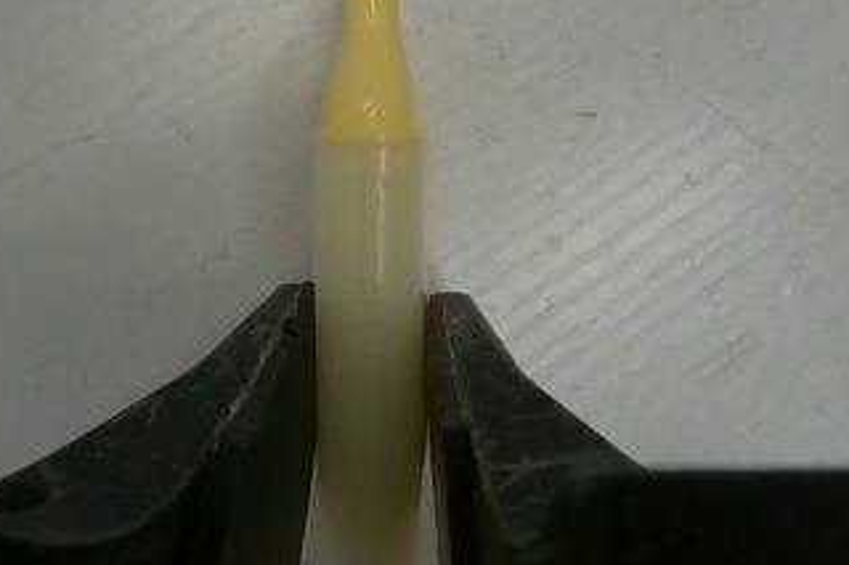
The yellow marker appears at a camera distance of 14.0 cm.
